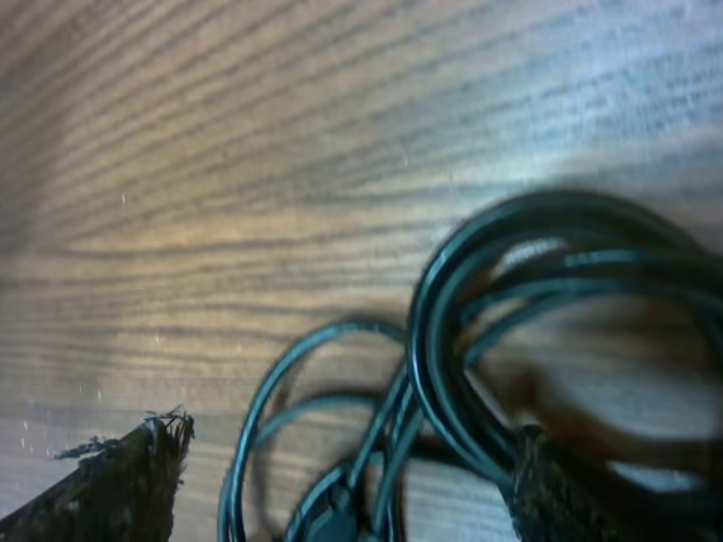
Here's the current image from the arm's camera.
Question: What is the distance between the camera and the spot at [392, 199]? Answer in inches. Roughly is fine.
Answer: 6 in

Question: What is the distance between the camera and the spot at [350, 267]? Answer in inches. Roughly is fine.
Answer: 6 in

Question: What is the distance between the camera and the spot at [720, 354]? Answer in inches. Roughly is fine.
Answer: 4 in

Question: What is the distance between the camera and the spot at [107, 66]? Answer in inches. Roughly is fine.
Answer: 7 in

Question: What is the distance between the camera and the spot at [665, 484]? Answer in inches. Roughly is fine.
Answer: 5 in

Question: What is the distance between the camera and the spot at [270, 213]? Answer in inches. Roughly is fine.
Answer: 6 in

